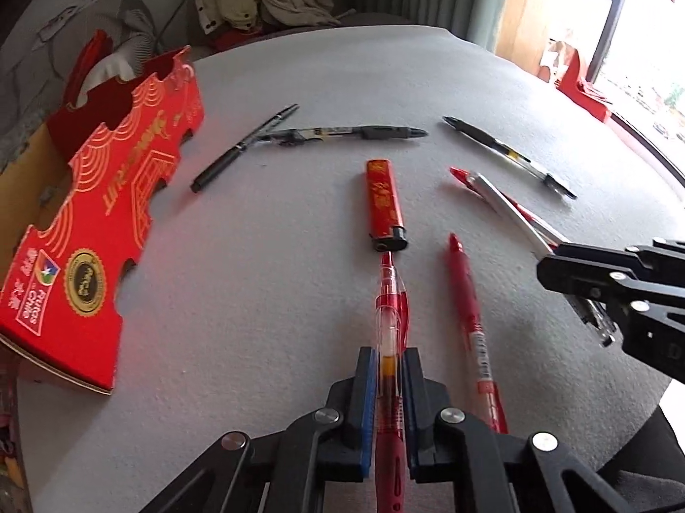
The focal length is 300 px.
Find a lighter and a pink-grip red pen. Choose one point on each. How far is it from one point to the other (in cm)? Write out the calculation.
Lighter: at (385, 203), depth: about 17.7 cm
Pink-grip red pen: at (471, 324), depth: about 14.2 cm
Gap across the image: about 8.0 cm
Depth gap = 17.7 - 14.2 = 3.5 cm
Total distance = sqrt(gap across the image^2 + depth gap^2) = sqrt(8.0^2 + 3.5^2) = 8.7 cm
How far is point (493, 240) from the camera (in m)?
0.182
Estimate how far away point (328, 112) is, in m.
0.252
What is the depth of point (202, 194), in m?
0.185
